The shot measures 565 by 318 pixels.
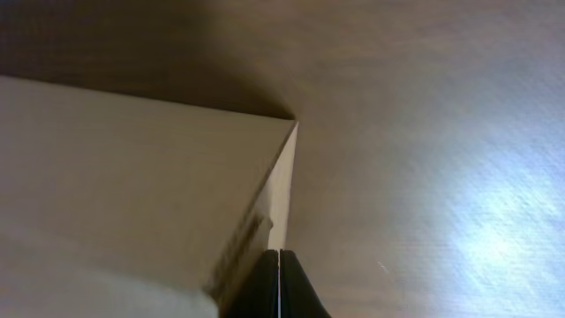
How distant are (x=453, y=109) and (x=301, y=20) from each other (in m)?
0.08

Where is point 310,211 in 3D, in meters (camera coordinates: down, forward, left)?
(0.032, 0.169, -0.018)

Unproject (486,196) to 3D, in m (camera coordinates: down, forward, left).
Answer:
(0.019, 0.140, -0.102)

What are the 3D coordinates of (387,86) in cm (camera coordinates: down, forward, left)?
(-3.2, 12.8, -4.8)

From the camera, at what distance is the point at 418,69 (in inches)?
4.79

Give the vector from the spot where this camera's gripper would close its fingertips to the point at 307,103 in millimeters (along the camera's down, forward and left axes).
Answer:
(-61, 45, -14)

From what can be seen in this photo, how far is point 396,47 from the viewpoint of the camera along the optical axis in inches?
4.72

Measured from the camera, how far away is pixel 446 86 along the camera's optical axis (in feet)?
0.40

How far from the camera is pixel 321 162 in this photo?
0.500 ft

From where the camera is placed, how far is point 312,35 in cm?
12.5

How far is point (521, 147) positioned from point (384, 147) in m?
0.06

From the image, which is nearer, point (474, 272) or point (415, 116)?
point (415, 116)

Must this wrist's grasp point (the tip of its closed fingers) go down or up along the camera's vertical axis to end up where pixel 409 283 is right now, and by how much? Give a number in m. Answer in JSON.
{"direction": "down", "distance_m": 0.043}

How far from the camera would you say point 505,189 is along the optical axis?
13.6cm

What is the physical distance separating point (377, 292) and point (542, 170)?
11.5 centimetres

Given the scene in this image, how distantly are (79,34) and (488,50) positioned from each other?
19.5 centimetres

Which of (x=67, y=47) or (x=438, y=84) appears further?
(x=67, y=47)

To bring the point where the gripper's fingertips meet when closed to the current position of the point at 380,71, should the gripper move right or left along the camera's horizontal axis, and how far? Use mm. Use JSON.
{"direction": "right", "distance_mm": 45}

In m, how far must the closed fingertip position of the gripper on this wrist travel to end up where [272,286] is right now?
0.03

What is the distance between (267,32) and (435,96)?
0.08m

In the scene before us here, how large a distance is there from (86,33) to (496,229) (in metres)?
0.24

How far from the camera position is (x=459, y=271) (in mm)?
163

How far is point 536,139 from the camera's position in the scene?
123 mm

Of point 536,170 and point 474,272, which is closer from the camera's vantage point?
point 536,170

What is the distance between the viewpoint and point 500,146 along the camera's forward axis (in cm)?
12.8
